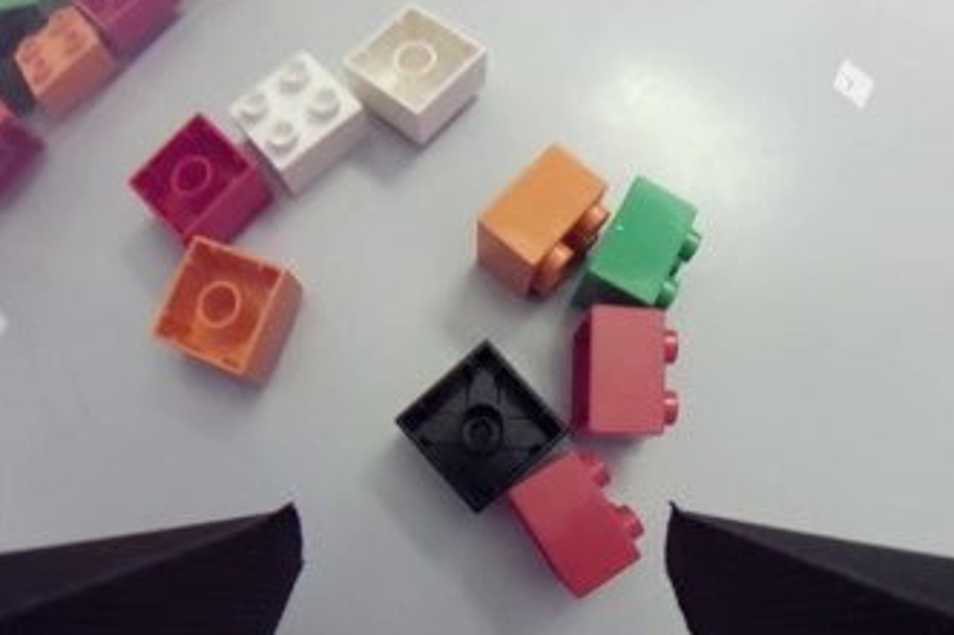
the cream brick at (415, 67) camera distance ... 19 centimeters
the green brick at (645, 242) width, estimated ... 2 centimeters
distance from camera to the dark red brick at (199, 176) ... 18 centimeters
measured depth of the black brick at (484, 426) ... 17 centimeters
